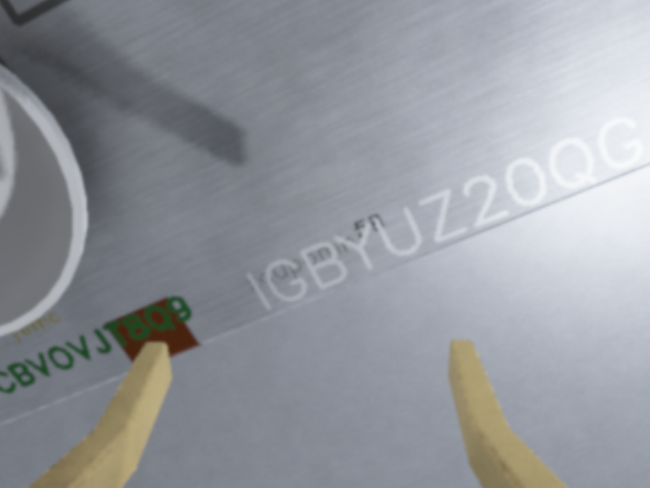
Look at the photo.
Depth check: which is nearer the camera, the surface at (368,366) or the surface at (381,241)?
The nearer to the camera, of the surface at (368,366) and the surface at (381,241), is the surface at (381,241).
Say whether the surface at (415,163) is located less than 30 centimeters from the camera that shot this. Return a boolean.
true
the depth at the surface at (61,448)? [cm]
The surface at (61,448) lies at roughly 108 centimeters from the camera.
Is the distance from the camera to the surface at (215,80) greater than the distance to the surface at (346,400)? Return a boolean.
false
